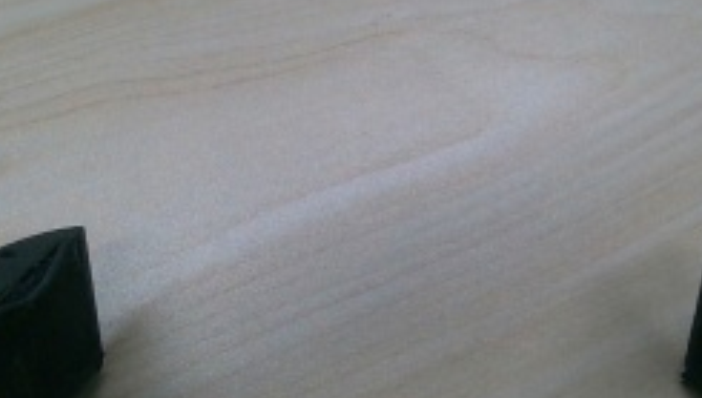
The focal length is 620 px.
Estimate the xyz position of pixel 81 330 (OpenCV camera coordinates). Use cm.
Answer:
(-3.6, 1.8, 8.2)

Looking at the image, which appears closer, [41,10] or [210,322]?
[210,322]

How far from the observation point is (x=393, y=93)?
124mm

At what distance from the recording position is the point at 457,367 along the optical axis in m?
0.10

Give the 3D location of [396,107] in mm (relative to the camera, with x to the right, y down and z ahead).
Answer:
(9, -18, 123)

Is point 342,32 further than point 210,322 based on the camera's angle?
Yes

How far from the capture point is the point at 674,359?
0.10 meters

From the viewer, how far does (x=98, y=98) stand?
0.12m

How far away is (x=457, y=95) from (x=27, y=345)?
8.7cm

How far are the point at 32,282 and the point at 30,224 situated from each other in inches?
1.66

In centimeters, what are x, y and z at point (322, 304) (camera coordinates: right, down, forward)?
(-0.5, 1.8, 10.4)

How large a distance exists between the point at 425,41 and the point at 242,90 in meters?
0.04

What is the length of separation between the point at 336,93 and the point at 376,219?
0.03 metres

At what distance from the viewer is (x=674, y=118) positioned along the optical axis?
122 millimetres

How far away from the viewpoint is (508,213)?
0.11m

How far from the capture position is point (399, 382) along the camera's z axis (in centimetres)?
9.8

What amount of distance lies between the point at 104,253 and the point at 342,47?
0.203ft

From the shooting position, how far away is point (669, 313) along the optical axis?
0.342ft

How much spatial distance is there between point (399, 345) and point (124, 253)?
0.165 ft

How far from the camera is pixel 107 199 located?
4.44 inches

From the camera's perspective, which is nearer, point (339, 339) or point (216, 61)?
point (339, 339)
